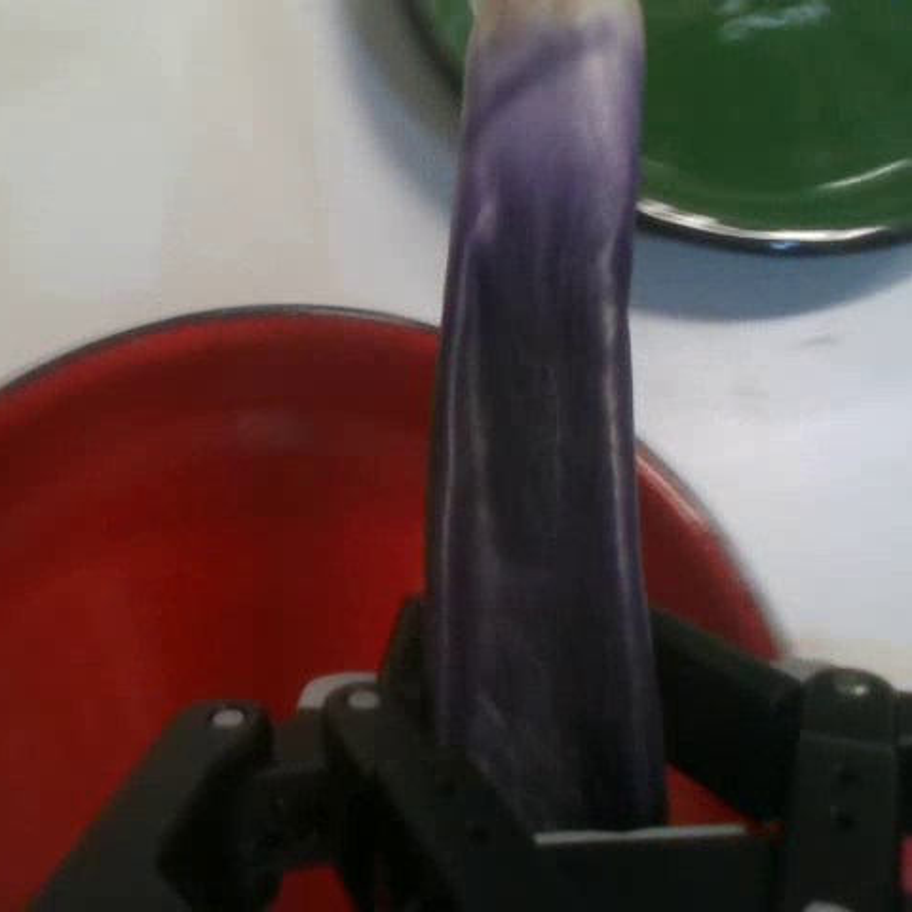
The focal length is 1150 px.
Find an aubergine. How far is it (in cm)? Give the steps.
Position in the image: (544, 692)
Edge pixels: (434, 418), (632, 412)
Size in pixels = √((632 − 434)² + (418 − 412)²) = 198 px
True size ≈ 2.6 cm
Depth = focal length × true size ÷ size in pixels = 1150 × 2.6 ÷ 198 = 15.1 cm
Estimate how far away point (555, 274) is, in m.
0.157
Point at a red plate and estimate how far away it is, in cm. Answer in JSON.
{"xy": [175, 517], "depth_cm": 29.3}
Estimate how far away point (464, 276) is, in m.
0.160
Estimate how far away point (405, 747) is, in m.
0.120
